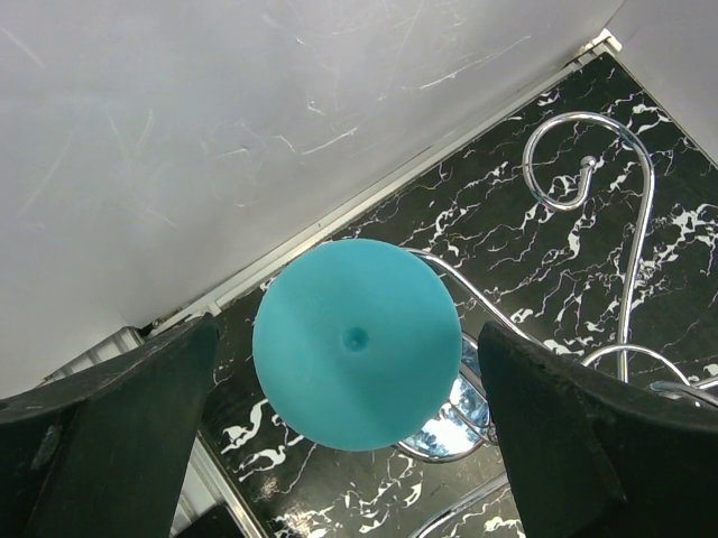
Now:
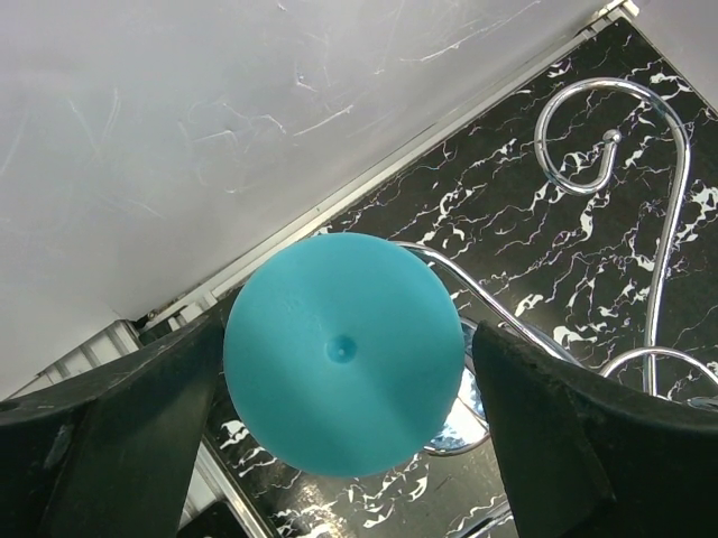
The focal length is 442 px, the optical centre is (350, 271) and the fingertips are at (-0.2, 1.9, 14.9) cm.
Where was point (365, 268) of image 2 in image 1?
[376, 269]
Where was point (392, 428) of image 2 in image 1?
[398, 408]
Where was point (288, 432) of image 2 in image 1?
[311, 409]
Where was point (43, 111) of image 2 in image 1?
[86, 129]
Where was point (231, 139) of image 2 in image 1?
[246, 156]
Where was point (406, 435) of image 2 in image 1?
[412, 415]
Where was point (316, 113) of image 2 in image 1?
[324, 135]
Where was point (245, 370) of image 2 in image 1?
[273, 357]
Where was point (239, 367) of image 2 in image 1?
[268, 354]
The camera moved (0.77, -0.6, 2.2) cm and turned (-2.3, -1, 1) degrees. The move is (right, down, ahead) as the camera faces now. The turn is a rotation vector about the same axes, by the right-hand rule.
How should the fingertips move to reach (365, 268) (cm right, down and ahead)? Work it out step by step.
In image 1: (376, 269)
Lens distortion: small
With the camera's turn undone = (376, 269) rotated by (2.3, 1, -1) degrees = (384, 251)
Disparity in x = 384 - 365 = 19 px
Pixels from centre = 384 - 350 = 34 px
Depth = (focal length * move right - pixels from centre * move ahead) / disparity = (442 * 0.77 - 34 * 2.2) / 19 = (340.34 - 74.8) / 19 = 265.54 / 19 = 14.0 cm
Right of the camera = (x - centre x) * depth / focal length = (365 - 350) * 14.0 / 442 = 0.5 cm
Down from the camera = (y - centre y) * depth / focal length = (268 - 271) * 14.0 / 442 = -0.1 cm
From the fingertips = (right, down, depth) - fingertips = (0.5, -0.1, 14.0) - (-0.2, 1.9, 14.9) = (0.7, -2.0, -0.9) cm
Between the fingers? no
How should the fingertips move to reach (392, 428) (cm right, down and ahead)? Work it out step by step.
In image 1: (398, 408)
Lens distortion: small
With the camera's turn undone = (398, 408) rotated by (2.3, 1, -1) degrees = (407, 388)
Disparity in y = 388 - 428 = -40 px
Pixels from centre = 388 - 271 = 117 px
Depth = (focal length * move down - pixels from centre * move ahead) / disparity = (442 * (-0.6) - 117 * 2.2) / (-40) = (-265.2 - 257.4) / (-40) = -522.6 / (-40) = 13.1 cm
Right of the camera = (x - centre x) * depth / focal length = (392 - 350) * 13.1 / 442 = 1.2 cm
Down from the camera = (y - centre y) * depth / focal length = (428 - 271) * 13.1 / 442 = 4.7 cm
From the fingertips = (right, down, depth) - fingertips = (1.2, 4.7, 13.1) - (-0.2, 1.9, 14.9) = (1.4, 2.8, -1.8) cm
Between the fingers? maybe
